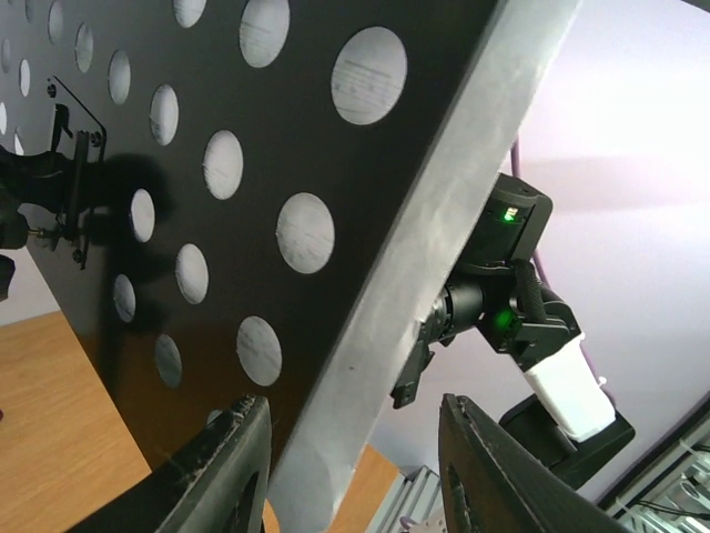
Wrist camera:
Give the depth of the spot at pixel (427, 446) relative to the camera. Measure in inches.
It's about 36.4 inches away.
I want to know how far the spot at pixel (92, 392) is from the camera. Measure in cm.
Maybe 73.1 centimeters.
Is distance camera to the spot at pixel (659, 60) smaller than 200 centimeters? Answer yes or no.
yes
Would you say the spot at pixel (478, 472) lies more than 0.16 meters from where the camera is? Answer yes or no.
no
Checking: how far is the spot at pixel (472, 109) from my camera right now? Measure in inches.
Around 3.5 inches.
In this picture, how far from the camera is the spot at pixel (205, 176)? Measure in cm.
Approximately 14.9 centimeters.
